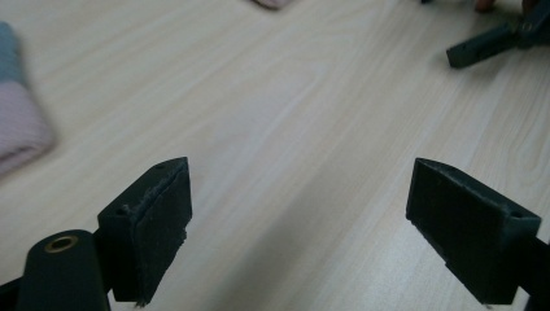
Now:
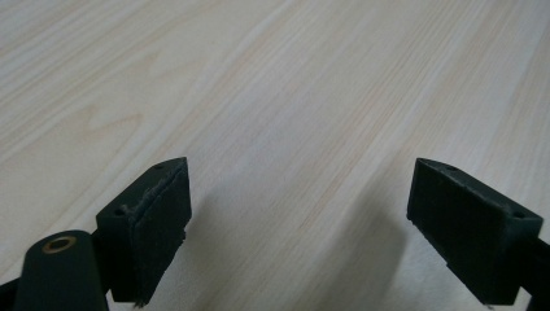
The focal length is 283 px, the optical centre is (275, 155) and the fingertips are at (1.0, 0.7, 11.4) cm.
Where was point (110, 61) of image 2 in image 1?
[177, 130]
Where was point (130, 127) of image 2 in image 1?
[196, 185]
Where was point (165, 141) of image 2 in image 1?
[222, 197]
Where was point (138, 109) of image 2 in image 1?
[200, 171]
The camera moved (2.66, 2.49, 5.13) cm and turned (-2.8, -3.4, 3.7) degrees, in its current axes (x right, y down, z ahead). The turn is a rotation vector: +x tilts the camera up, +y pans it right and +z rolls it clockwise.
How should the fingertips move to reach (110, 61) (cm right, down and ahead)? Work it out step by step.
Same point in image 1: (177, 130)
Lens distortion: small
Without the rotation = (177, 130) rotated by (2.8, 3.4, -3.7) degrees = (193, 122)
Disparity in x = 193 - 110 = 83 px
Pixels from centre = 193 - 275 = -82 px
Depth = (focal length * move right - pixels from centre * move ahead) / disparity = (283 * 2.66 - (-82) * 5.13) / 83 = (752.78 - (-420.66)) / 83 = 1173.44 / 83 = 14.1 cm
Right of the camera = (x - centre x) * depth / focal length = (110 - 275) * 14.1 / 283 = -8.2 cm
Down from the camera = (y - centre y) * depth / focal length = (61 - 155) * 14.1 / 283 = -4.7 cm
Offset = (right, down, depth) - fingertips = (-8.2, -4.7, 14.1) - (1.0, 0.7, 11.4) = (-9.2, -5.4, 2.7) cm
Between the fingers? no
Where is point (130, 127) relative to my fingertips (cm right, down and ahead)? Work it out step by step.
Same point in image 1: (196, 185)
Lens distortion: small
Without the rotation = (196, 185) rotated by (2.8, 3.4, -3.7) degrees = (216, 175)
Disparity in x = 216 - 130 = 86 px
Pixels from centre = 216 - 275 = -59 px
Depth = (focal length * move right - pixels from centre * move ahead) / disparity = (283 * 2.66 - (-59) * 5.13) / 86 = (752.78 - (-302.67)) / 86 = 1055.45 / 86 = 12.3 cm
Right of the camera = (x - centre x) * depth / focal length = (130 - 275) * 12.3 / 283 = -6.3 cm
Down from the camera = (y - centre y) * depth / focal length = (127 - 155) * 12.3 / 283 = -1.2 cm
Offset = (right, down, depth) - fingertips = (-6.3, -1.2, 12.3) - (1.0, 0.7, 11.4) = (-7.3, -1.9, 0.9) cm
Between the fingers? no
